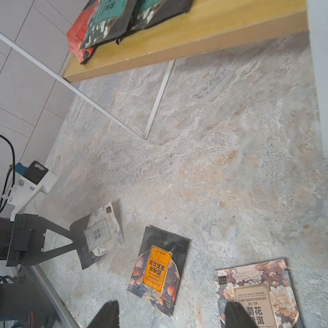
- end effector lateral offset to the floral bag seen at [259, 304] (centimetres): 8.7 right
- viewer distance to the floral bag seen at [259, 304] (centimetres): 22.2
